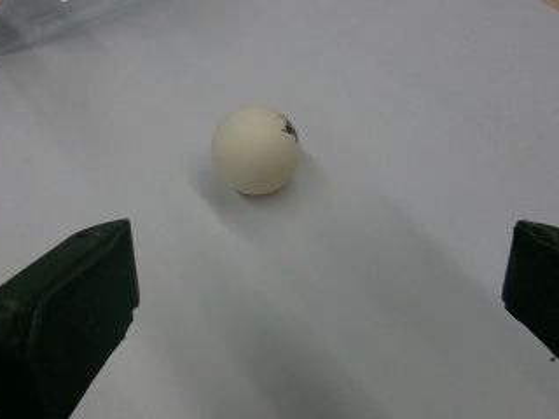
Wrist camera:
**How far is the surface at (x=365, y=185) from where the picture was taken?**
7.4 inches

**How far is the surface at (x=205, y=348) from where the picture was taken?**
5.9 inches

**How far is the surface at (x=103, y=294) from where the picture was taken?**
2.9 inches

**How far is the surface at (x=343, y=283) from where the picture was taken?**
6.4 inches

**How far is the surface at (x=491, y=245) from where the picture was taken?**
6.9 inches

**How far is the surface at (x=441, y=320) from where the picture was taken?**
6.2 inches

